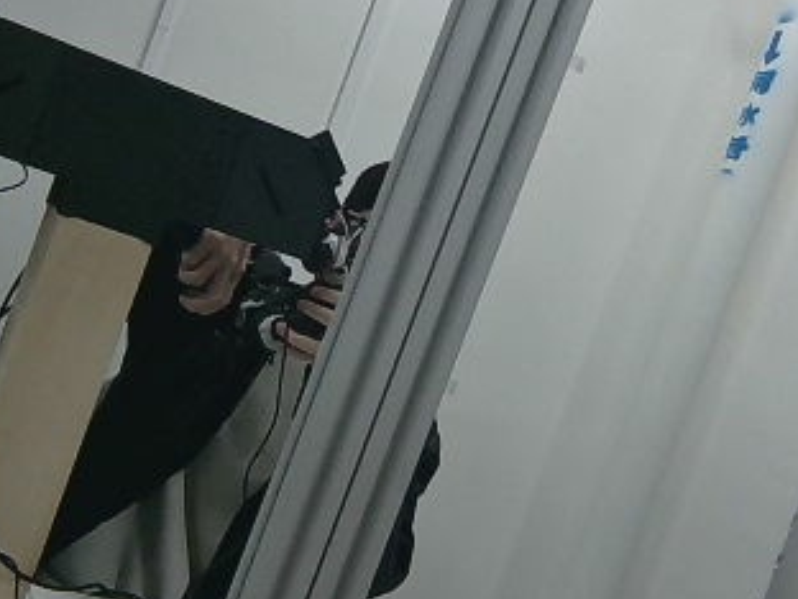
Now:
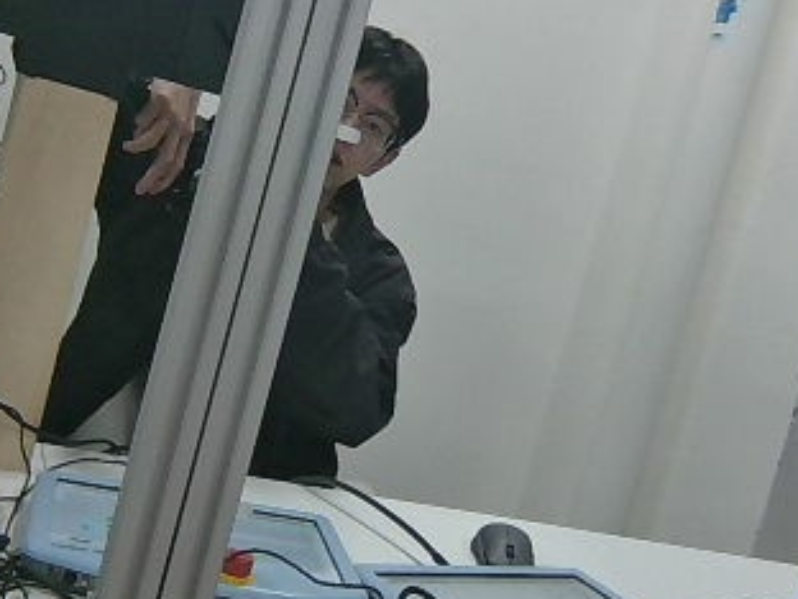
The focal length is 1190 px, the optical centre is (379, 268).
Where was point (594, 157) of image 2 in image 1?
[593, 277]
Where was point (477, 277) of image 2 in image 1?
[467, 390]
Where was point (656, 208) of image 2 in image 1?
[652, 335]
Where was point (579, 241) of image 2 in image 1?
[571, 360]
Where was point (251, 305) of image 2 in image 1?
[324, 572]
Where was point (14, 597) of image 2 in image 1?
out of view
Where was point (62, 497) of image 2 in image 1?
out of view
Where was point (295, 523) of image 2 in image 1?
out of view
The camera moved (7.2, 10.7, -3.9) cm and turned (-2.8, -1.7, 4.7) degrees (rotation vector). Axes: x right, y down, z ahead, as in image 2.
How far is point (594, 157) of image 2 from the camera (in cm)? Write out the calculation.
Same point in image 1: (593, 277)
Lens distortion: small
With the camera's turn undone = (593, 277) rotated by (2.8, 1.7, -4.7) degrees = (628, 200)
Disparity in y = 200 - 157 = 43 px
Pixels from centre = 200 - 268 = -68 px
Depth = (focal length * move down - pixels from centre * move ahead) / disparity = (1190 * 10.7 - (-68) * (-3.9)) / 43 = (12733 - 265.2) / 43 = 12467.8 / 43 = 289.9 cm
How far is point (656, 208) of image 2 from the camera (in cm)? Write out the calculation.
Same point in image 1: (652, 335)
Lens distortion: small
With the camera's turn undone = (652, 335) rotated by (2.8, 1.7, -4.7) degrees = (691, 253)
Disparity in y = 253 - 208 = 45 px
Pixels from centre = 253 - 268 = -15 px
Depth = (focal length * move down - pixels from centre * move ahead) / disparity = (1190 * 10.7 - (-15) * (-3.9)) / 45 = (12733 - 58.5) / 45 = 12674.5 / 45 = 281.7 cm
